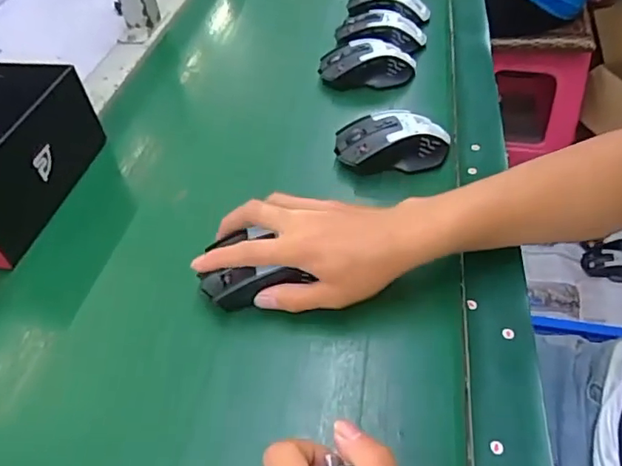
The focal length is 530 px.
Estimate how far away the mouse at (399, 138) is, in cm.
53.3
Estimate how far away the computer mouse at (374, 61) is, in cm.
63.6
